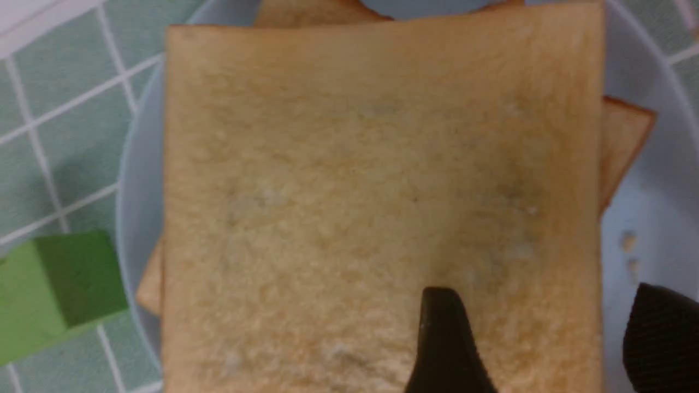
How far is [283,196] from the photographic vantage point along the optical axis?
0.422 ft

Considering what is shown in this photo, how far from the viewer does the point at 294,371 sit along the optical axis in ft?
0.411

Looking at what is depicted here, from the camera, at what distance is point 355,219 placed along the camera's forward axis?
12.5cm

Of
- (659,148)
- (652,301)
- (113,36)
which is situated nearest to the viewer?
(652,301)

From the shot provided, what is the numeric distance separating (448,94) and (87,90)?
0.175 metres

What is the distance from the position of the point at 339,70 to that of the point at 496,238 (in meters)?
0.058

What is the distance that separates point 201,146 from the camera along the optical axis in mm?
133

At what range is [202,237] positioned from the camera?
131 millimetres

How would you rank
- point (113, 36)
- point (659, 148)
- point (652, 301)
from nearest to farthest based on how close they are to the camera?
point (652, 301) < point (659, 148) < point (113, 36)

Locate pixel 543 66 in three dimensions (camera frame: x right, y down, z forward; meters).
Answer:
(0.046, -0.033, 0.120)

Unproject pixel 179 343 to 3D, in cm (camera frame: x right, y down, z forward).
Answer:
(-4.6, 3.7, 13.0)

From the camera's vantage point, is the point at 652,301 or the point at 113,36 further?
the point at 113,36

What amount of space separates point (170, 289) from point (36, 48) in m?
0.166

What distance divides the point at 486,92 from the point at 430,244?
0.040 metres

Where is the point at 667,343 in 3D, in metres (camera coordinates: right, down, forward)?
(0.066, 0.030, 0.104)

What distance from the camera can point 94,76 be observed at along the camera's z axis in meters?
0.222

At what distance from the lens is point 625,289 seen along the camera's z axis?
166 millimetres

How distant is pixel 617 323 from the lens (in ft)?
0.545

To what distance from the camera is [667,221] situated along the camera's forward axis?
16.3 cm

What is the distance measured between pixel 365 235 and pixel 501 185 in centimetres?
3.5

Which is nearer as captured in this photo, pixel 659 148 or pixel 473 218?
pixel 473 218

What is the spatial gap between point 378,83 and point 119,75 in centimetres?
14.6

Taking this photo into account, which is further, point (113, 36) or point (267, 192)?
point (113, 36)
